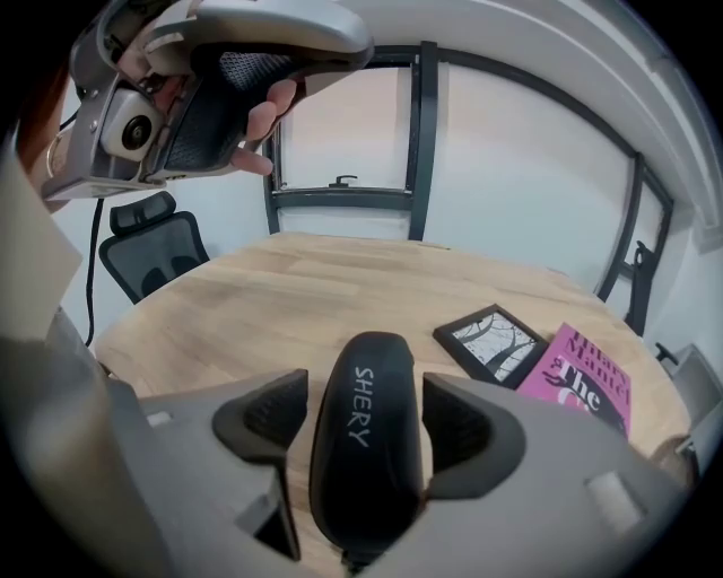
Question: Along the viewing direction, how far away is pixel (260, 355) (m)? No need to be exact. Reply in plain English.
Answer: Judging by eye, pixel (260, 355) is 0.18 m from the camera.

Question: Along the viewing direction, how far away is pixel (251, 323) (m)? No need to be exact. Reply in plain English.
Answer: Judging by eye, pixel (251, 323) is 0.22 m from the camera.

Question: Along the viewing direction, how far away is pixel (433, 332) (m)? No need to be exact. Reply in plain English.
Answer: Judging by eye, pixel (433, 332) is 0.21 m from the camera.

